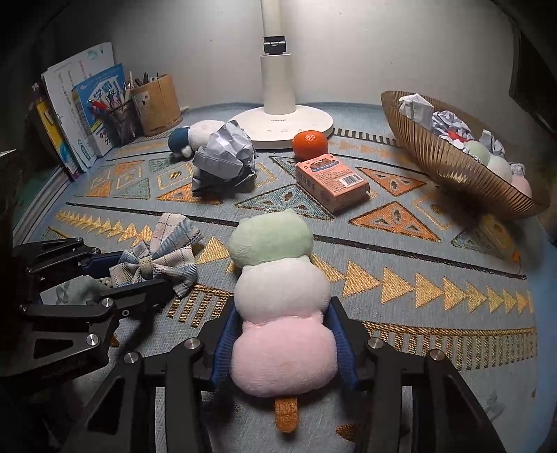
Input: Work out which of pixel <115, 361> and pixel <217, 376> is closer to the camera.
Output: Pixel <217, 376>
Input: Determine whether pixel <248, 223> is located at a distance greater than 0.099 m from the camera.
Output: Yes
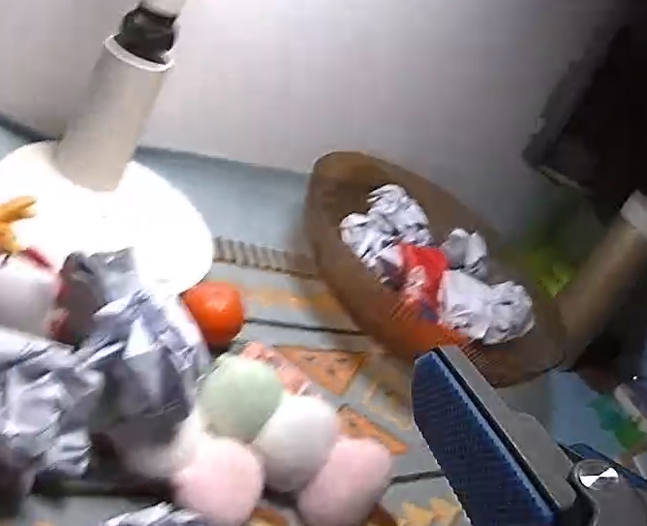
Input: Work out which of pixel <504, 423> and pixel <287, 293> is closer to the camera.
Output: Pixel <504, 423>
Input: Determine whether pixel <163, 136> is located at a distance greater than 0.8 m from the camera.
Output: No
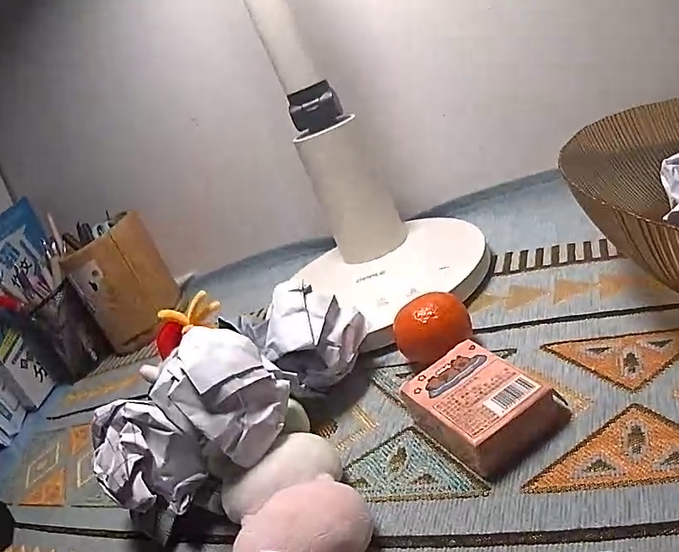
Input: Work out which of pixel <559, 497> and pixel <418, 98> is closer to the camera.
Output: Pixel <559, 497>
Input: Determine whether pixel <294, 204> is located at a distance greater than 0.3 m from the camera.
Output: Yes
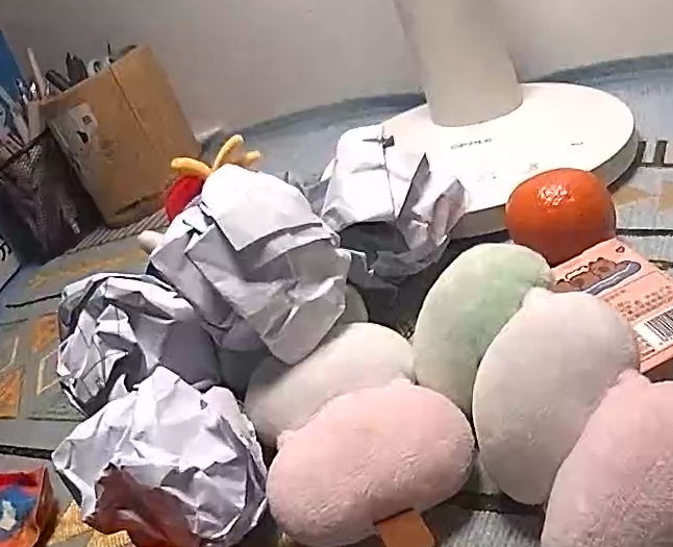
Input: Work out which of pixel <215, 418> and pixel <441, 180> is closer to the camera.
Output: Pixel <215, 418>
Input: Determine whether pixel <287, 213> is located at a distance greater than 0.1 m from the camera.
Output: Yes
